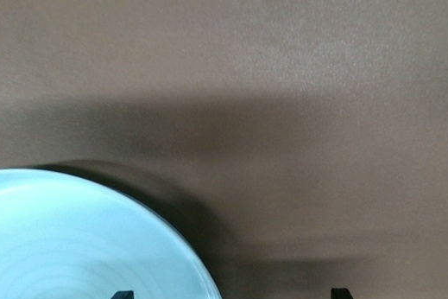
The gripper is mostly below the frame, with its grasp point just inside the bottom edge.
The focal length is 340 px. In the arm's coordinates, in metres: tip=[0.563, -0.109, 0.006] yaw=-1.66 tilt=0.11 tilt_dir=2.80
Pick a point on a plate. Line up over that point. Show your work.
Plate: at (64, 241)
Spot straight below the gripper: (235, 278)
Gap right in the image ≈ -0.089 m
Gap up in the image ≈ 0.022 m
Image right, in the arm's axes = (cos(yaw), sin(yaw)) = (cos(-1.66), sin(-1.66)) = (-0.089, -0.996)
Image up, in the arm's axes = (-sin(yaw), cos(yaw)) = (0.996, -0.089)
Move = gap right · image right + gap up · image up = -0.089 · (-0.089, -0.996) + 0.022 · (0.996, -0.089) = (0.030, 0.087) m
Target = tip + move = (0.563, -0.109) + (0.030, 0.087) = (0.593, -0.022) m
Distance to move = √(0.030² + 0.087²) = 0.092 m
Lined up before the move (within 0.02 m)? 0.092 ≥ 0.02, so no
